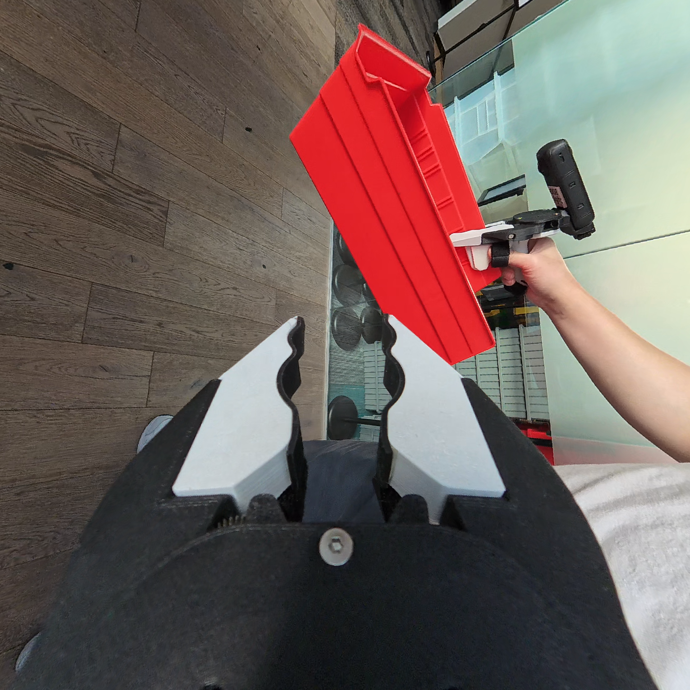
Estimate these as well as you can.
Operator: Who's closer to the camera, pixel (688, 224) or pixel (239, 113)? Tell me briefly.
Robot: Should be pixel (688, 224).
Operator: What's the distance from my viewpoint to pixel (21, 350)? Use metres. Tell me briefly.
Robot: Its depth is about 0.662 metres.
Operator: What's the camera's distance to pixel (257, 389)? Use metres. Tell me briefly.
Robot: Depth: 0.089 metres.
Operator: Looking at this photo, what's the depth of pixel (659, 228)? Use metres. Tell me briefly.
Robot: 0.794 metres or so.
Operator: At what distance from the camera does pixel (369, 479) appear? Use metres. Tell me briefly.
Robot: Approximately 0.420 metres.
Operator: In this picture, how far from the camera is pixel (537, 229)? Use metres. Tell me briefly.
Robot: Roughly 0.376 metres.
